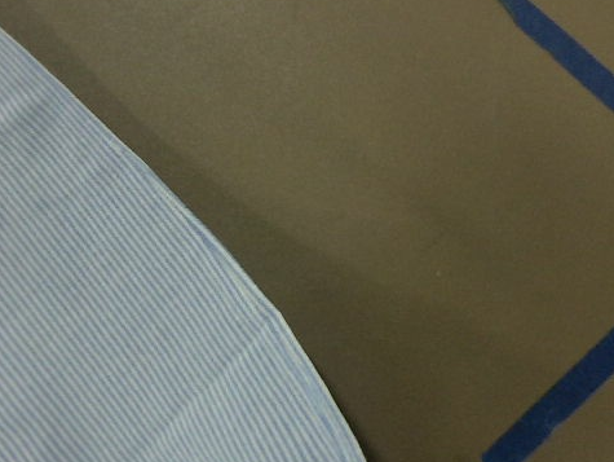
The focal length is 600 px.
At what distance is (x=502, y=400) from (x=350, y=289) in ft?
0.199

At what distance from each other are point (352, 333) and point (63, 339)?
100mm

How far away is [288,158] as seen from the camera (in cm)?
21.5

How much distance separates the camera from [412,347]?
0.198m

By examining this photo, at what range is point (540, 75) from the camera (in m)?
0.205

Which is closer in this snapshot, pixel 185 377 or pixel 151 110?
pixel 185 377

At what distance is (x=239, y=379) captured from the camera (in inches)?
7.71

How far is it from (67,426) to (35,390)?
0.017 metres

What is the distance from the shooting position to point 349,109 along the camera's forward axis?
0.214 metres

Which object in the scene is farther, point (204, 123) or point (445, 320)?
point (204, 123)

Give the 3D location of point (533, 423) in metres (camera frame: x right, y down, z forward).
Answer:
(0.072, 0.061, 0.188)

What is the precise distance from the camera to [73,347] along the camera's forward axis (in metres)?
0.210

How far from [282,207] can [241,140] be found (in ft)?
0.098

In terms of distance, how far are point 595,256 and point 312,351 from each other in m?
0.099

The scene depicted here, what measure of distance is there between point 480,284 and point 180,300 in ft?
0.334

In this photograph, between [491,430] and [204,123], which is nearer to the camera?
[491,430]

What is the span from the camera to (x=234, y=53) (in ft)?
0.737

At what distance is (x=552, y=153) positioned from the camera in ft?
0.658

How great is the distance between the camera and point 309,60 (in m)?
0.220

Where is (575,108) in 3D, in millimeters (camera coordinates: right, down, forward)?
(92, -42, 202)

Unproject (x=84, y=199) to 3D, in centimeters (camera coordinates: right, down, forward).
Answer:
(-8.2, -1.1, 22.3)
